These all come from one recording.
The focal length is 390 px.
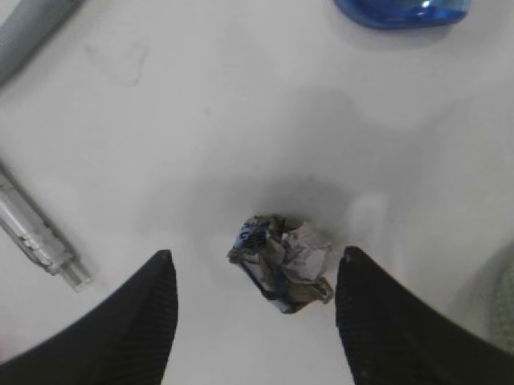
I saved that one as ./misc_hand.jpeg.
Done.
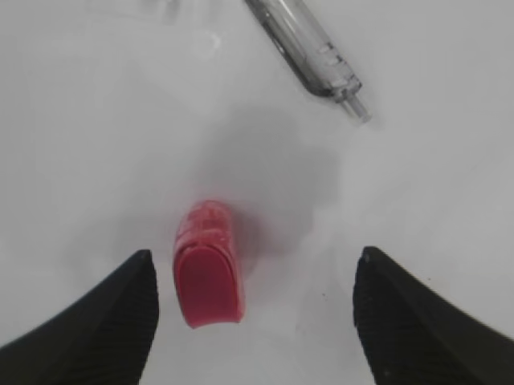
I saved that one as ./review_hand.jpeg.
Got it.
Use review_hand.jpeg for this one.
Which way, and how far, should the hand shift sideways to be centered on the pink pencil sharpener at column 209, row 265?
left 0.014 meters
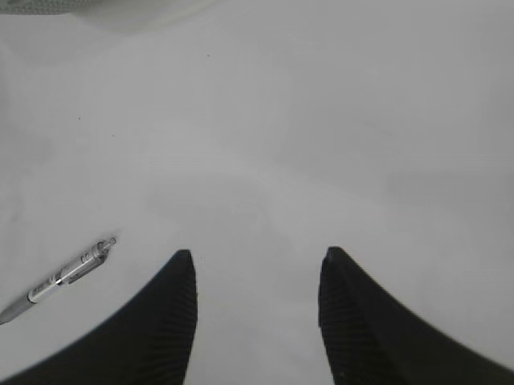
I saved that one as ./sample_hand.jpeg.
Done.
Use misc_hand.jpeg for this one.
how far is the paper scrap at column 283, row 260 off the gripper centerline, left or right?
right 0.009 meters
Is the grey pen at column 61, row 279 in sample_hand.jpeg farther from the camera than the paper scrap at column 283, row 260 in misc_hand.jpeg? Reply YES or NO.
YES
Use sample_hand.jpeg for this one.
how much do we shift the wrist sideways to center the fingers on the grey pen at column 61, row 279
left 0.157 meters
